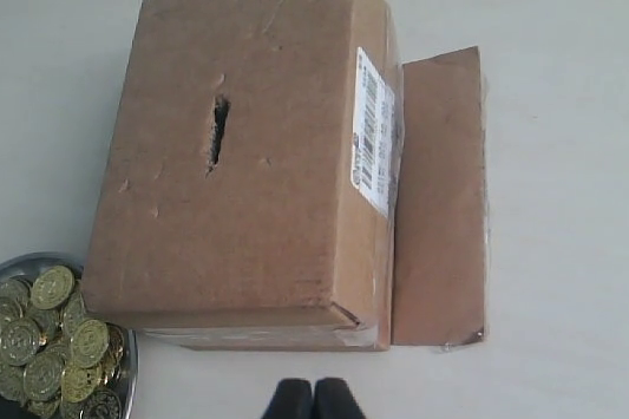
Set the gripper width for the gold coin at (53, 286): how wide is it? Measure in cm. 3.4 centimetres
